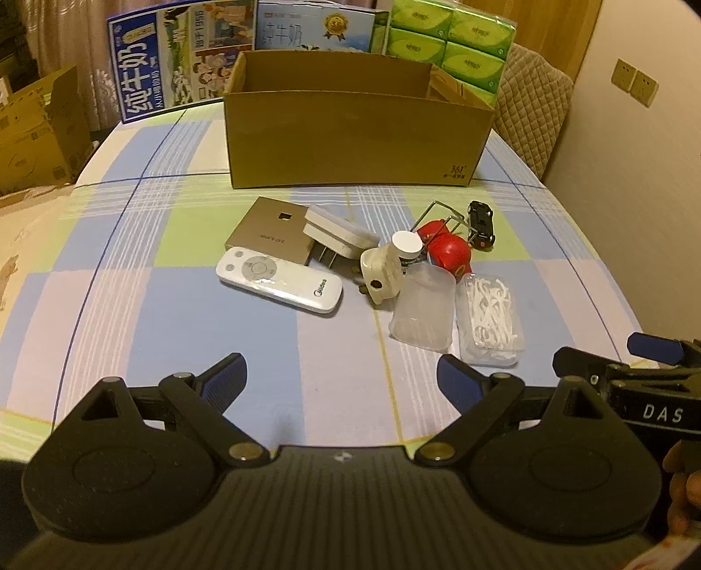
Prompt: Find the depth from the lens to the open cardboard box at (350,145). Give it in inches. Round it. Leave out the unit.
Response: 14

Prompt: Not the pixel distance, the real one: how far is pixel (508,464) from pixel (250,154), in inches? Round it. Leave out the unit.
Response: 15

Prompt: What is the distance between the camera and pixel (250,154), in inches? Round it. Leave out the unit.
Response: 14

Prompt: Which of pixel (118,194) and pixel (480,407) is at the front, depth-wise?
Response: pixel (480,407)

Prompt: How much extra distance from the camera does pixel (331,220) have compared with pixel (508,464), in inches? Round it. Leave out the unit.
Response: 9

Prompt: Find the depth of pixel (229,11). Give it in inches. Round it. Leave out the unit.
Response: 16

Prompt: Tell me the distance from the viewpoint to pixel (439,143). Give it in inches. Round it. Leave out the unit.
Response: 15

